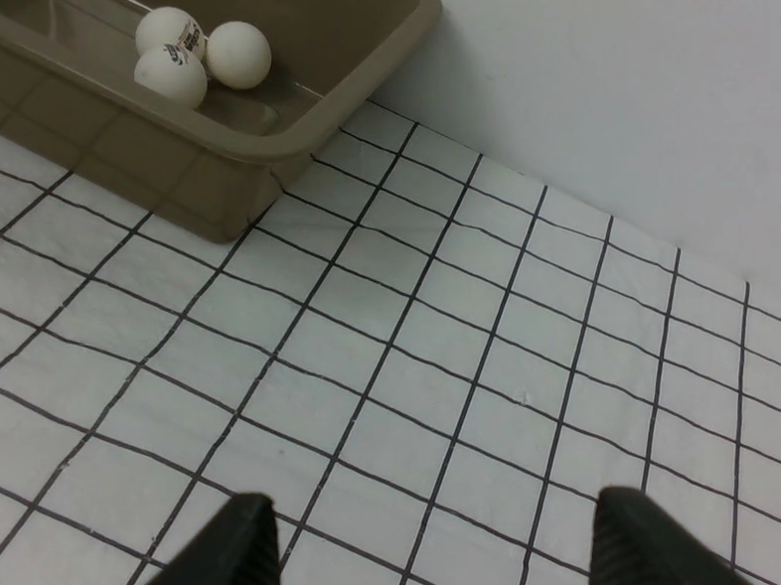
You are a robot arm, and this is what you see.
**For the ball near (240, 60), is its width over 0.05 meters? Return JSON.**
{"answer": false}

